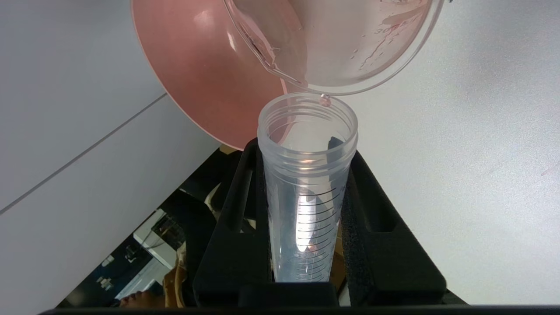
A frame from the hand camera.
What's the distance to the surface at x=248, y=257 from the camera position in inches? Answer: 2.8
how far is it the surface at x=235, y=36 to the surface at x=499, y=228
I need it in inches. Answer: 11.5
What's the depth of the surface at x=128, y=269 in this frame in inches? Answer: 119.6
How much further from the camera does the surface at x=499, y=228 appear to be than the surface at x=441, y=124 in inches? Answer: 1.3
depth of the surface at x=235, y=36
I need it in inches. Answer: 10.2
i need the depth for the surface at x=199, y=162
I need it in inches. Answer: 29.5
Depth reading at the surface at x=124, y=23 in inches? Answer: 11.4
I'd like to know the distance between the surface at x=441, y=124 and the surface at x=128, y=269. I need it in inches. Answer: 139.8
